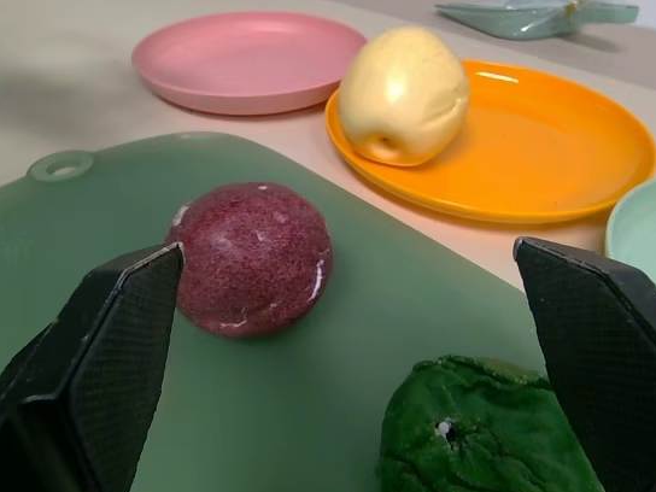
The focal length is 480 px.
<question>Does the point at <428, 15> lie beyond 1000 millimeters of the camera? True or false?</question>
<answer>false</answer>
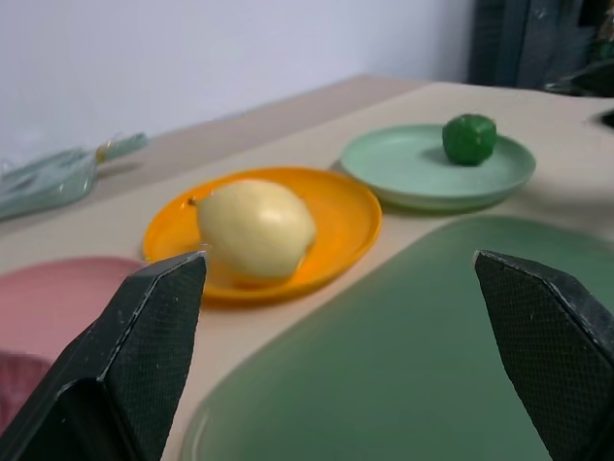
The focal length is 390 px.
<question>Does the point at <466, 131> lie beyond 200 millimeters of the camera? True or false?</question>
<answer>true</answer>
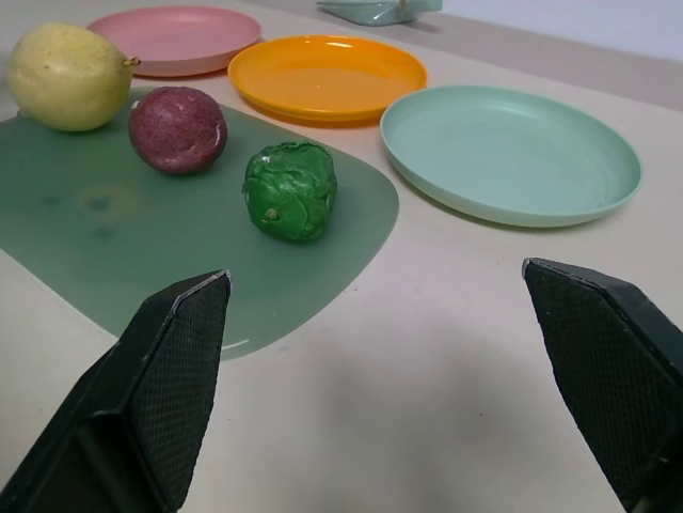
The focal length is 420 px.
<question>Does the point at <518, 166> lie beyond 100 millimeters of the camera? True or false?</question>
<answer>true</answer>
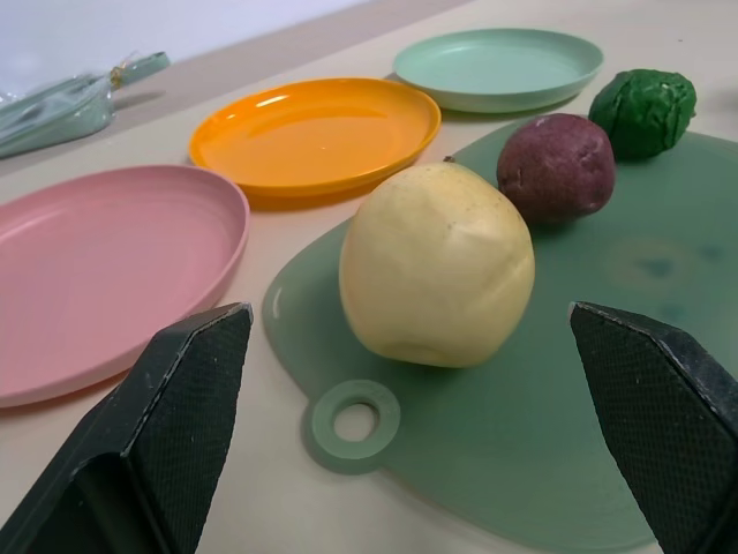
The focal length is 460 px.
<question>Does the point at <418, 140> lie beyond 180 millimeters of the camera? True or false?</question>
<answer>true</answer>
